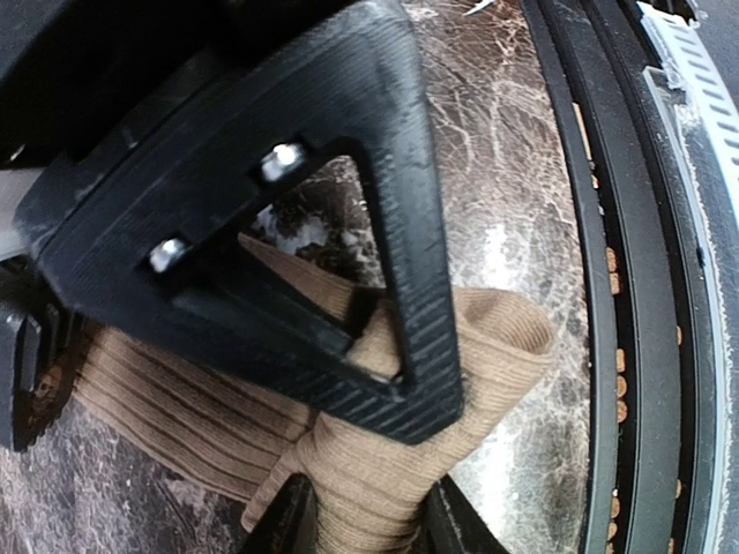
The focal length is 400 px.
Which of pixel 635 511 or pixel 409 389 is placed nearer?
pixel 409 389

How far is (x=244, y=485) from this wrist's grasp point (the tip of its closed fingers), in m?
0.038

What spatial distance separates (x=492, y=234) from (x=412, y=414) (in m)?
0.072

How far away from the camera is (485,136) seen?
0.135 meters

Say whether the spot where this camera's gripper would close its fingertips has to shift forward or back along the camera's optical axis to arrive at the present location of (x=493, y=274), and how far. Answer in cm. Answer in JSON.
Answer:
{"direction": "forward", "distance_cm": 2.8}

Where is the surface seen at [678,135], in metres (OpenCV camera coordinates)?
(0.140, -0.063, 0.127)

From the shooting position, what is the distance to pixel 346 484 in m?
0.082

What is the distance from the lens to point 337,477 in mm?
83

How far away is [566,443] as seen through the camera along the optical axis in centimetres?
10.4

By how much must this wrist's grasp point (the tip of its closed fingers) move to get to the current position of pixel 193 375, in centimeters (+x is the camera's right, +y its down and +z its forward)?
(-5.3, -2.5, 1.8)

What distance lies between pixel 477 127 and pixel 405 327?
101mm

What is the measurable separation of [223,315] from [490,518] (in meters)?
0.097

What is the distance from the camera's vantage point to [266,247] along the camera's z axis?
0.387 feet

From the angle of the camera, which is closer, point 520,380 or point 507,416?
point 520,380

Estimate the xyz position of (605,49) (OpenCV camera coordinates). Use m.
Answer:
(0.125, -0.117, 0.150)

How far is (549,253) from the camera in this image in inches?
4.76

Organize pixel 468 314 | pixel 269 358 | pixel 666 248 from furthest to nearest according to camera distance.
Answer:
pixel 666 248, pixel 468 314, pixel 269 358

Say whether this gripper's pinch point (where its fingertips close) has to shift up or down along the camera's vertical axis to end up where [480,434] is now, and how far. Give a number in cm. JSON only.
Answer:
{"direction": "up", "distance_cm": 1.8}

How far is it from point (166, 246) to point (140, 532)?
0.368ft

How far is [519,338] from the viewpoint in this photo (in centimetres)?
8.5

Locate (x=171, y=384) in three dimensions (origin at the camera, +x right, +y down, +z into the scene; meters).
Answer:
(-0.058, 0.033, 0.110)

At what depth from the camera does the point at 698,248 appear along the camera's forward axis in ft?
0.381

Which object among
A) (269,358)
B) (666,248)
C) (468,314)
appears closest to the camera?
(269,358)

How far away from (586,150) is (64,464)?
0.233 meters

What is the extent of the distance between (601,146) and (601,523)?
0.455ft

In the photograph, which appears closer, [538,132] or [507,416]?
[507,416]

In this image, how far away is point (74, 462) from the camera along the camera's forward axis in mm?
108
